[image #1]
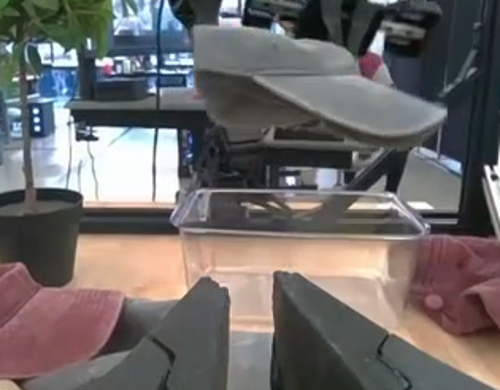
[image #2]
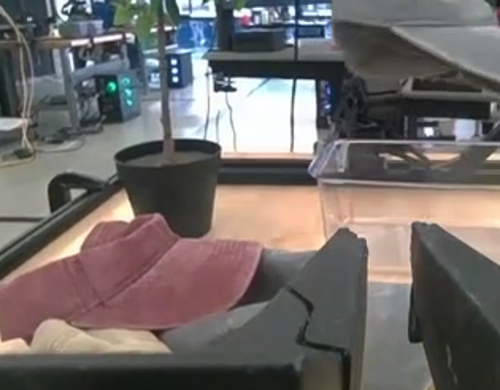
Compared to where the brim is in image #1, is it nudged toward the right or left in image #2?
right

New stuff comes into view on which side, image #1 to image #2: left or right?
left

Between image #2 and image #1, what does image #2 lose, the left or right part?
right

